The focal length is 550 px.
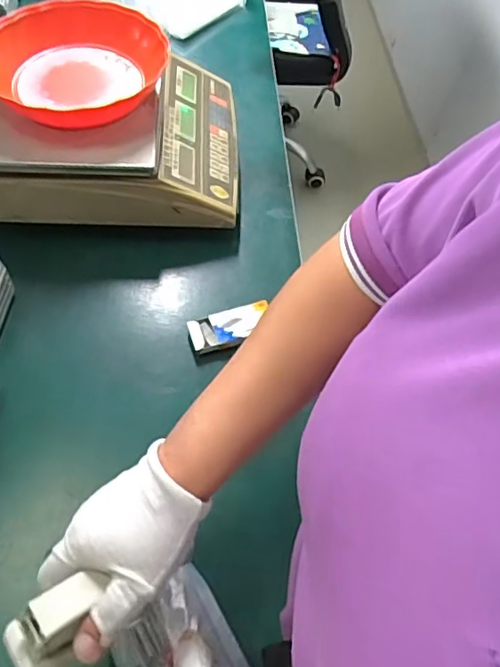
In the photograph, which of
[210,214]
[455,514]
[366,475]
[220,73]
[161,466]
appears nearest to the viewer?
[455,514]

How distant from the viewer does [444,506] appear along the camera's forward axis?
0.704ft

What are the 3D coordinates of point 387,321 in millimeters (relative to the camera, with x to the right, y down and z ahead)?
(63, -6, 261)

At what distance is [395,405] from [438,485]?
3.6 cm

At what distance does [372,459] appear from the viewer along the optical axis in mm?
241

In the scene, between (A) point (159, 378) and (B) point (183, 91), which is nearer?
(A) point (159, 378)

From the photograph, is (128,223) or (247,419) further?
(128,223)

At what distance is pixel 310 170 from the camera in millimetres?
1727

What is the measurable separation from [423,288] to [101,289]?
0.443 meters

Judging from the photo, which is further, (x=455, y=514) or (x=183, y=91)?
(x=183, y=91)

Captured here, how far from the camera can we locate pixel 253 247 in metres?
0.674

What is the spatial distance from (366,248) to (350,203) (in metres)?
1.542

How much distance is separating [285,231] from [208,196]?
0.120 meters

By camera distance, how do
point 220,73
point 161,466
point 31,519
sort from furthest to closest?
point 220,73 > point 31,519 > point 161,466

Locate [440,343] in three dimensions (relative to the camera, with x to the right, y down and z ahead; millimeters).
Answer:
(79, 3, 238)

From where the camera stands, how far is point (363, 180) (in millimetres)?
1879

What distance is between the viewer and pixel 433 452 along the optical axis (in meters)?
0.222

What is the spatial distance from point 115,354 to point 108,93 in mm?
294

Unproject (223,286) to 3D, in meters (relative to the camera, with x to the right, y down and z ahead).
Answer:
(-0.031, -0.055, 0.626)

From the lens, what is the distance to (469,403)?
21.5cm

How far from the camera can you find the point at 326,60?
1331mm

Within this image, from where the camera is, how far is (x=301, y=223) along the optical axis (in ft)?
5.654

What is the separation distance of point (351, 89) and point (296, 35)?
41.3 cm
